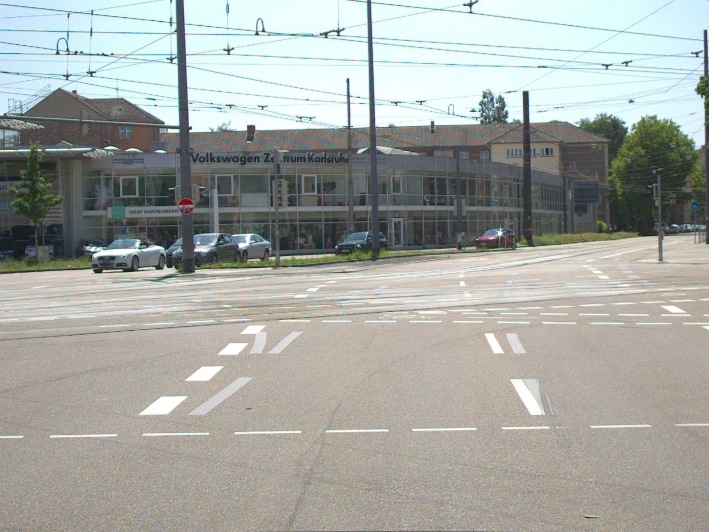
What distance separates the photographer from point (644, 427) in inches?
484

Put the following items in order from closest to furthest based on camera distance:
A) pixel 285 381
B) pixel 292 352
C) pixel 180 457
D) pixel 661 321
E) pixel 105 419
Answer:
pixel 180 457
pixel 105 419
pixel 285 381
pixel 292 352
pixel 661 321

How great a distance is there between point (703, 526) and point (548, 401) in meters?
6.02

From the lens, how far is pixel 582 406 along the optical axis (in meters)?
13.6

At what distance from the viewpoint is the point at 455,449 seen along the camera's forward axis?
11020 mm

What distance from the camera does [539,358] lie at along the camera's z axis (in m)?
18.4

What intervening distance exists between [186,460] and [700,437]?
398 centimetres

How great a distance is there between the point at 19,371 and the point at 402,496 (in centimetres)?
904

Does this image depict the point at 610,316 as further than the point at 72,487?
Yes

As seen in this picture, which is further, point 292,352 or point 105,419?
point 292,352

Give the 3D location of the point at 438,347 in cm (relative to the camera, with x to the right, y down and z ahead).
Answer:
(109, 105, 1967)

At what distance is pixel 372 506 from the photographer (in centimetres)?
860

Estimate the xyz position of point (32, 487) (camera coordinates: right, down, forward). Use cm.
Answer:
(-198, 136, 938)

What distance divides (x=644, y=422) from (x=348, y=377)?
14.4 ft

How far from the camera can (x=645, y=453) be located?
34.9ft

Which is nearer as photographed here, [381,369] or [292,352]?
[381,369]

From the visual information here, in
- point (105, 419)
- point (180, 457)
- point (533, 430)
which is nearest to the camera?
point (180, 457)

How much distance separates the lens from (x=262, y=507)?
8589 mm

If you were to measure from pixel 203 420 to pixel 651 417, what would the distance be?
378 cm

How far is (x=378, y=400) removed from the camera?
557 inches

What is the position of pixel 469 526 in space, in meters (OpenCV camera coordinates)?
(0.61, 1.38, 8.07)

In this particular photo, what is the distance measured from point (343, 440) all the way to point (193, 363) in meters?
6.65

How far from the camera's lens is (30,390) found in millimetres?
15156
